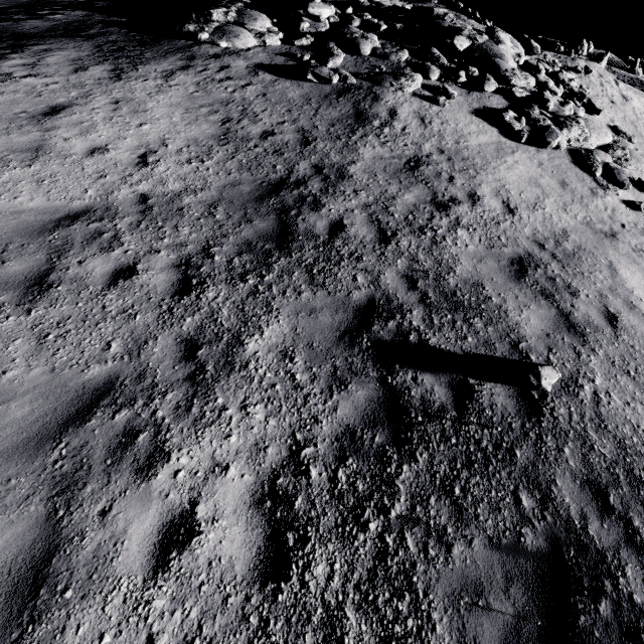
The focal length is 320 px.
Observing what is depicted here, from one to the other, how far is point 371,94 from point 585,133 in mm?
7969

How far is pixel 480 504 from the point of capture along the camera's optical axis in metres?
3.99

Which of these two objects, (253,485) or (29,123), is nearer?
(253,485)

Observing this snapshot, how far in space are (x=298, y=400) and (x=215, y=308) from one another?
6.85 feet

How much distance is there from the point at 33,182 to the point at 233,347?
578 centimetres

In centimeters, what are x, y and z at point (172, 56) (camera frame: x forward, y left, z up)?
(1069, 496, 880)

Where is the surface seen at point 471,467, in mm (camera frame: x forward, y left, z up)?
(4250, -1972, -1919)

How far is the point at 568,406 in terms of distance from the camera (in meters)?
4.94

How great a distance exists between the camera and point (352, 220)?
282 inches

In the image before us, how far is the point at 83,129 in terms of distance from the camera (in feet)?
25.3

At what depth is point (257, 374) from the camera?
180 inches

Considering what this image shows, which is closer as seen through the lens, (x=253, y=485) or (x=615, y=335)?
(x=253, y=485)

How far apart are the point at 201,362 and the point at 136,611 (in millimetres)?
2616

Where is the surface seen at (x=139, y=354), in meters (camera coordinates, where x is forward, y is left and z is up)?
(4.52, 2.56, -0.46)

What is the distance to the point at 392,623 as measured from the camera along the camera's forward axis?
3172 millimetres

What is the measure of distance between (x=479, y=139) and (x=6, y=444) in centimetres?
1339

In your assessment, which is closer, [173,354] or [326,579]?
[326,579]

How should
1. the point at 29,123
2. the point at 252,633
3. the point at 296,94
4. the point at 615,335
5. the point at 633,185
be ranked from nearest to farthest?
1. the point at 252,633
2. the point at 615,335
3. the point at 29,123
4. the point at 296,94
5. the point at 633,185

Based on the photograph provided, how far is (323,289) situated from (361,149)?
5380 millimetres

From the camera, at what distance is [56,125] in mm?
7621

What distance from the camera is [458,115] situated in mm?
11094

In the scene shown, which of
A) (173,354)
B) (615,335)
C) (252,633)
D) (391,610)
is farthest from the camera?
(615,335)

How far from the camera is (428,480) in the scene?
161 inches
